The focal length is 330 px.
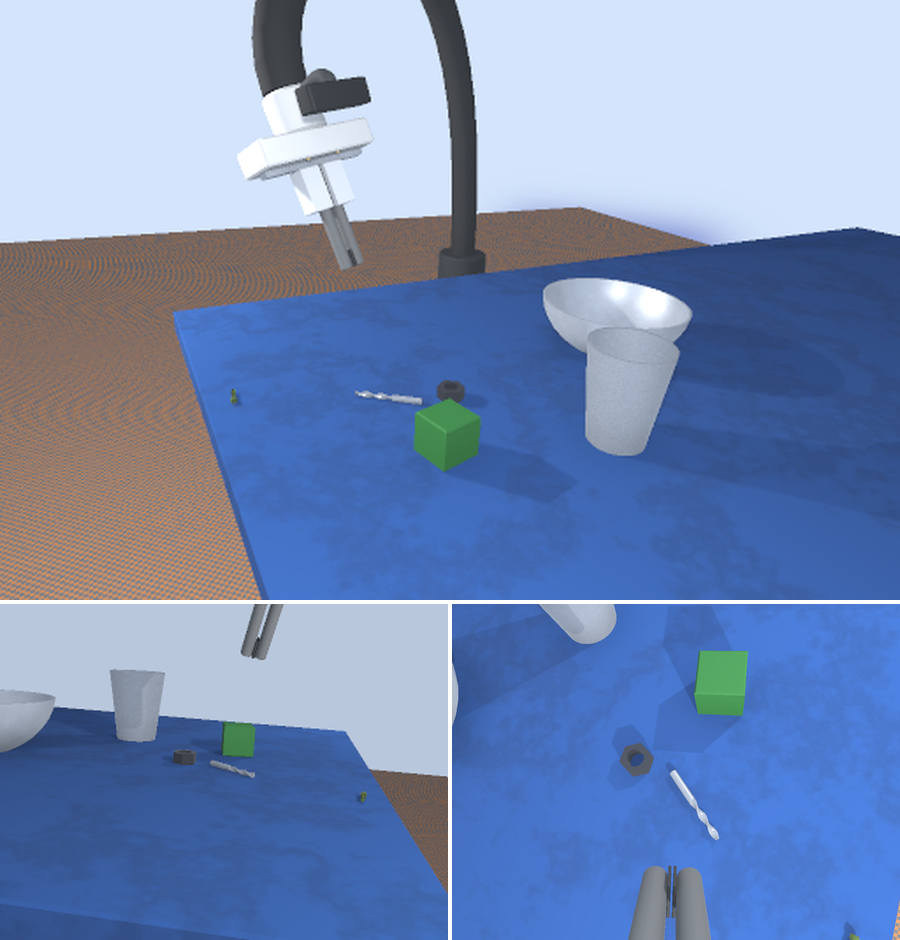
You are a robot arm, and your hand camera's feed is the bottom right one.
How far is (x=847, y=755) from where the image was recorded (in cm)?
27.8

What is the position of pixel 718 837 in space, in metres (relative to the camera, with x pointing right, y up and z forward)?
(0.035, -0.055, 0.271)

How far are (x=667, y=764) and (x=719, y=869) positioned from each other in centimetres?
10.2

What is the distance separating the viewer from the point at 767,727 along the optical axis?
0.969 ft

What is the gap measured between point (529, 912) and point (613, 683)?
22.7cm

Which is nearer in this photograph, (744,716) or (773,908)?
(773,908)

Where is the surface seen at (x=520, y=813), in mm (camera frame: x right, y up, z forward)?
(-148, -39, 310)

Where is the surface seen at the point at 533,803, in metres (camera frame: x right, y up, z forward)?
(-0.135, -0.030, 0.310)

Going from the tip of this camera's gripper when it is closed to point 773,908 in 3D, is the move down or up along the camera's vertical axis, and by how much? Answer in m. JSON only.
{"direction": "down", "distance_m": 0.059}

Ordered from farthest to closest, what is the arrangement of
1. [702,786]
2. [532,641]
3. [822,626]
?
[532,641] → [822,626] → [702,786]

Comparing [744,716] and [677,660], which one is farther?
[677,660]

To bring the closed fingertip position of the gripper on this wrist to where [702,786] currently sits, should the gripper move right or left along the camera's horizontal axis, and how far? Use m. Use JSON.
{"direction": "right", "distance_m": 0.026}

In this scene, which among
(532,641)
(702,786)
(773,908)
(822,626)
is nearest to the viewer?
(773,908)

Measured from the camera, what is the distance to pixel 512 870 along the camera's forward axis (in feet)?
0.973

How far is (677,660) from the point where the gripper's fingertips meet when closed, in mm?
242

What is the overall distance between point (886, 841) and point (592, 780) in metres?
0.254

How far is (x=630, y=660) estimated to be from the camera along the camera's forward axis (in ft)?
1.100

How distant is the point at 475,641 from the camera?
37.3 centimetres

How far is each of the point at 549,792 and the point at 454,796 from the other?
0.101 metres

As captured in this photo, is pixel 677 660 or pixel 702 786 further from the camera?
pixel 677 660

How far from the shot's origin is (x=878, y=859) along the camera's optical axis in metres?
0.255

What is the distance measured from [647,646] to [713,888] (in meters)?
0.242

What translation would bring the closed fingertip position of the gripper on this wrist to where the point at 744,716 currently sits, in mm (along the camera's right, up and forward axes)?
(65, 99, 156)

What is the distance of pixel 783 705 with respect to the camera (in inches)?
11.75

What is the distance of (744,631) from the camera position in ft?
1.063

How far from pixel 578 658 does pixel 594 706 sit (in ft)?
0.198

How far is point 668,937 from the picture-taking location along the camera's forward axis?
0.263 m
